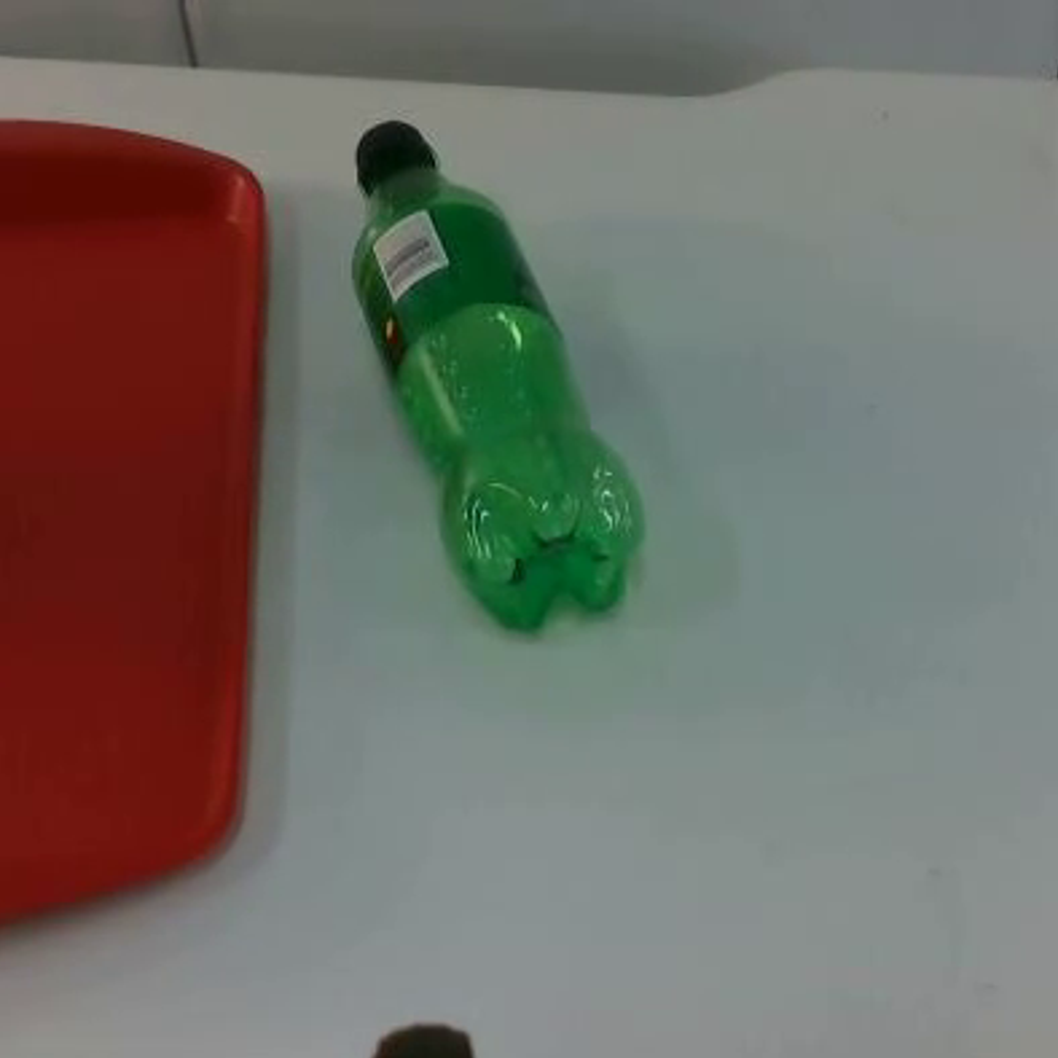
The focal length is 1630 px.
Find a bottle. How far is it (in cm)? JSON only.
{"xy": [538, 498], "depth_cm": 48.7}
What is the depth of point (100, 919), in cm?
45.4
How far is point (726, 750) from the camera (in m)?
0.483
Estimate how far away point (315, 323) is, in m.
0.623
